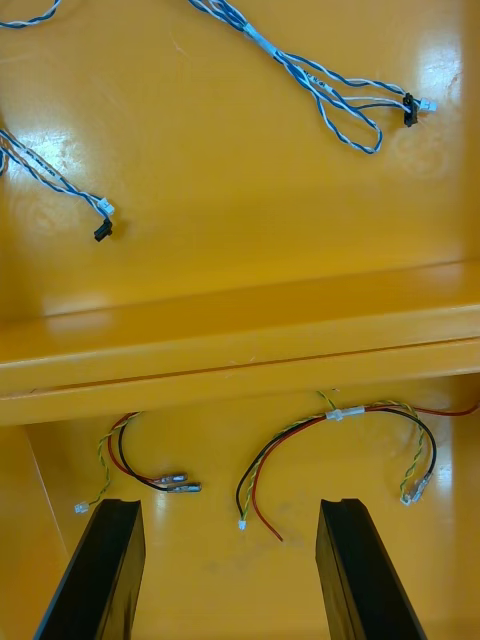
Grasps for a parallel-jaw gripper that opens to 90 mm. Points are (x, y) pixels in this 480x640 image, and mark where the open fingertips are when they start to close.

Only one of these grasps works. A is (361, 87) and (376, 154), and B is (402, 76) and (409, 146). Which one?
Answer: B

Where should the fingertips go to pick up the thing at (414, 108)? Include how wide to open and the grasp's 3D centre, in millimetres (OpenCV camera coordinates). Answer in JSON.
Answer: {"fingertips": [[376, 73], [437, 152]], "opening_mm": 50, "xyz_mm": [88, -103, 196]}

